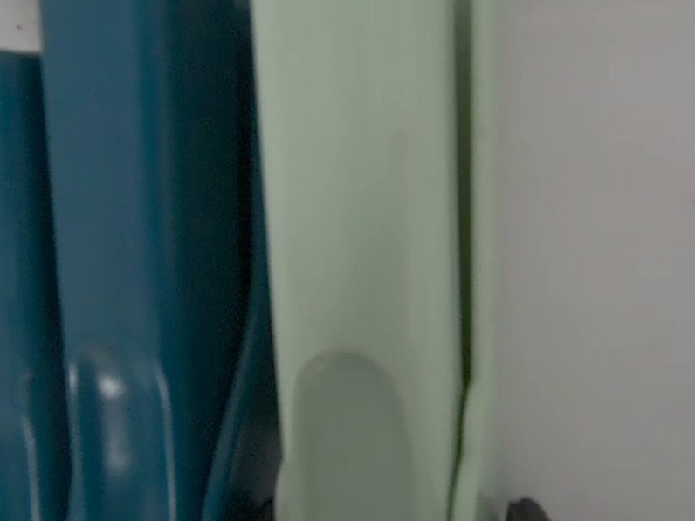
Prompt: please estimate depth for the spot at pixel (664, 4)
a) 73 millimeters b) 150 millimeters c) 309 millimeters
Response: a) 73 millimeters

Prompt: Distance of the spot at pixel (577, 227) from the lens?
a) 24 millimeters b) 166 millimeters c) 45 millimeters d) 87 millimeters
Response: d) 87 millimeters

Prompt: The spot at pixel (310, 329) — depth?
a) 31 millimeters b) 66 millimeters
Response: b) 66 millimeters

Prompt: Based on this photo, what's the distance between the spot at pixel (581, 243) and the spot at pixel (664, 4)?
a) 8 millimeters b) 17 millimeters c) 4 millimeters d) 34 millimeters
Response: d) 34 millimeters

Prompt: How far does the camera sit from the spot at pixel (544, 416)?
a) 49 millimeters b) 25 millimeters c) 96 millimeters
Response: c) 96 millimeters

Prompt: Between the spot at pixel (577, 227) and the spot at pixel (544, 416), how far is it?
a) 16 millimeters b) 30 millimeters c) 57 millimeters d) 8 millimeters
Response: b) 30 millimeters

